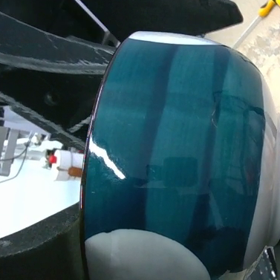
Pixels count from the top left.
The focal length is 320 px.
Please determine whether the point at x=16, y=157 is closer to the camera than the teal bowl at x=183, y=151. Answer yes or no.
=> no
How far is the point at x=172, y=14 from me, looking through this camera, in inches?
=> approximately 6.6 in
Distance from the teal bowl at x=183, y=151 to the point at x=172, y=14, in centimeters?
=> approximately 10.5 cm
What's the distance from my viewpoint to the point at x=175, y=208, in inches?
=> approximately 3.4 in
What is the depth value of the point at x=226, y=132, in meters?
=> approximately 0.089 m
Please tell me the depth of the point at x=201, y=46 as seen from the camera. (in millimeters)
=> approximately 108 mm
